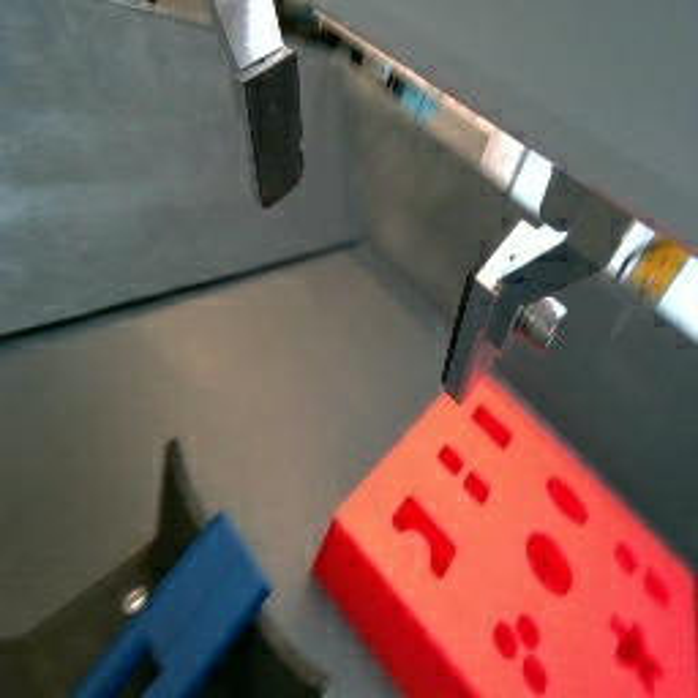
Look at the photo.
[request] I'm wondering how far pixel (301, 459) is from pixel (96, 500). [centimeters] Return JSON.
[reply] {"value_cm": 14.7}
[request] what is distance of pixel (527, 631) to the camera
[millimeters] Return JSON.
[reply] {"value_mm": 272}
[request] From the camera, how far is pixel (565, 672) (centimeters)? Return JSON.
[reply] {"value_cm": 25.7}
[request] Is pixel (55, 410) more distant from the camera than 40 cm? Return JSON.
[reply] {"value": false}
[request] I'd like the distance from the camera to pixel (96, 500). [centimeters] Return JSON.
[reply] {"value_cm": 26.8}
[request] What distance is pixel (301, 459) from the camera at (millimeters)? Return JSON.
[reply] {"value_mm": 349}
